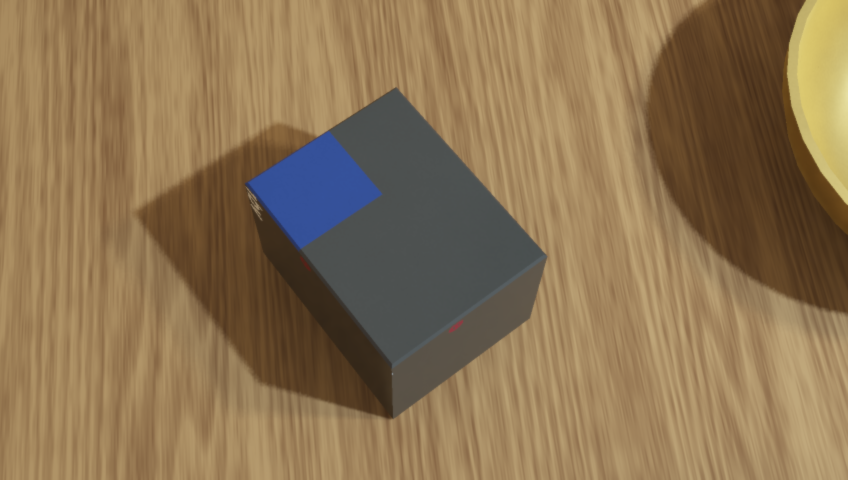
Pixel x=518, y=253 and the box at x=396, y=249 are 3.4 cm apart.
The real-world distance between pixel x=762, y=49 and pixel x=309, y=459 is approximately 21.4 cm.
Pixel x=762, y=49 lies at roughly 39.3 cm from the camera.
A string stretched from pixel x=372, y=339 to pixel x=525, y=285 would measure 4.9 cm.
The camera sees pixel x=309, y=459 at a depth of 32.7 cm.
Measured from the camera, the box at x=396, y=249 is 30.3 cm away.
